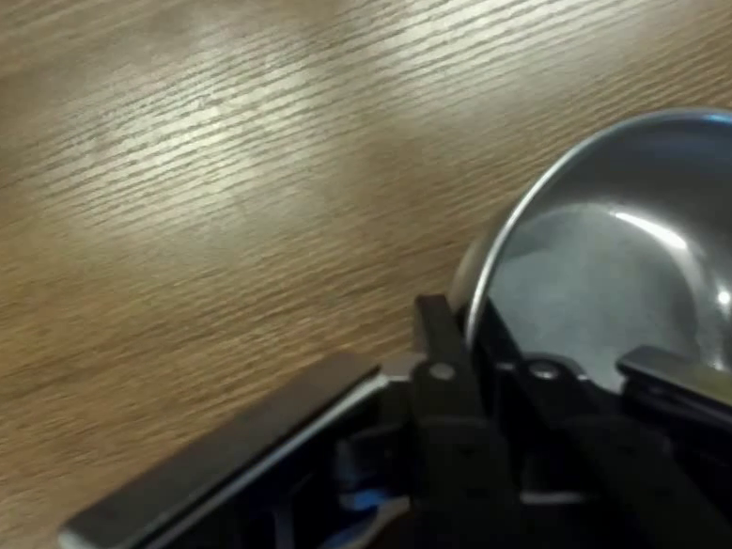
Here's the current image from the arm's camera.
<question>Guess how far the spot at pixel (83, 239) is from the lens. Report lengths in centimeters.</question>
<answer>About 26 cm.</answer>
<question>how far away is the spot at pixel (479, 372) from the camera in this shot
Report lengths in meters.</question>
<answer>Roughly 0.14 m from the viewpoint.</answer>
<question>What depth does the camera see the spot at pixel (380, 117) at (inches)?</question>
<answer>10 in, roughly.</answer>
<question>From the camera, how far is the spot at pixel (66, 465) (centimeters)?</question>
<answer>It's 25 cm away.</answer>
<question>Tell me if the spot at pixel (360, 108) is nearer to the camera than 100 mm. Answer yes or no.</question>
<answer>No.</answer>
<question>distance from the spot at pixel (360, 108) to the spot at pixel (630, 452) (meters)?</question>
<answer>Roughly 0.18 m.</answer>
